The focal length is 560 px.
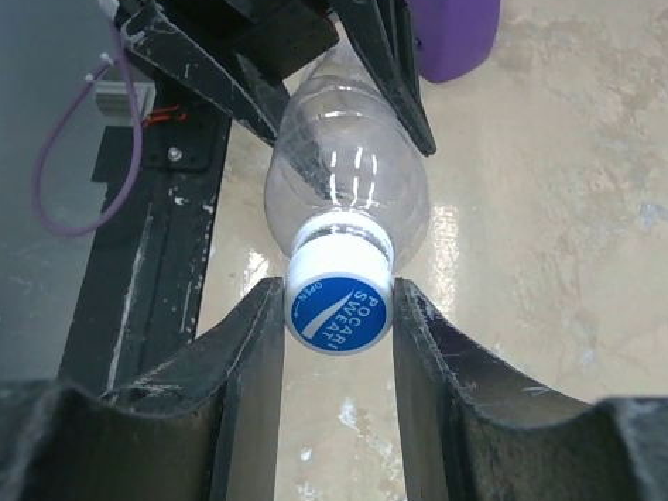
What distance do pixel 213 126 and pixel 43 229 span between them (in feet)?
0.63

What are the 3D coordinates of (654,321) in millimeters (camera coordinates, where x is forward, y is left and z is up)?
(490, -286, -63)

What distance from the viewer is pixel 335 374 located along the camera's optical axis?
48.5 centimetres

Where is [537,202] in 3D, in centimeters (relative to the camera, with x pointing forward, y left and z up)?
(53.5, -19.8, 4.7)

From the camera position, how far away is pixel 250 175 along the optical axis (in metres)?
0.56

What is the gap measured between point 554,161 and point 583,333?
174mm

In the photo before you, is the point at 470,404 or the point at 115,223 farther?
the point at 115,223

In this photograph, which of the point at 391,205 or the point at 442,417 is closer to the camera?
the point at 442,417

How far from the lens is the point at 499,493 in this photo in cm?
5.2

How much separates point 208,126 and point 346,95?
38.1cm

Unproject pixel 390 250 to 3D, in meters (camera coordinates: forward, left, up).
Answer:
(0.166, -0.017, 0.000)

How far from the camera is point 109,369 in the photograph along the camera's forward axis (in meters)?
0.49

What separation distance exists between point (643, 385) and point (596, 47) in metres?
0.37

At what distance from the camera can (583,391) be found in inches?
18.56

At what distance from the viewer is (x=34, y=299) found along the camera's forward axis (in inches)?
20.24

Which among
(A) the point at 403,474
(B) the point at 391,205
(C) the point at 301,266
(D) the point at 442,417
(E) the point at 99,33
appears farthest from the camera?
(E) the point at 99,33

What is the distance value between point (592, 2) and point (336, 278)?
2.105 feet

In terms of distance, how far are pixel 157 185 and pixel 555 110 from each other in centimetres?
41.7

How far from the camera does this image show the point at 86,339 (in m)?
0.50

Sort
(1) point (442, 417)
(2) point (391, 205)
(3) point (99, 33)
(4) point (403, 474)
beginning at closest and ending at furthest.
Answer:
(1) point (442, 417) → (4) point (403, 474) → (2) point (391, 205) → (3) point (99, 33)

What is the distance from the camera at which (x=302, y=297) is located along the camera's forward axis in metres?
0.14

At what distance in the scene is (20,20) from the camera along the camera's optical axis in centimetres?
63.5

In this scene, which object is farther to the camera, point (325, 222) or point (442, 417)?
point (325, 222)
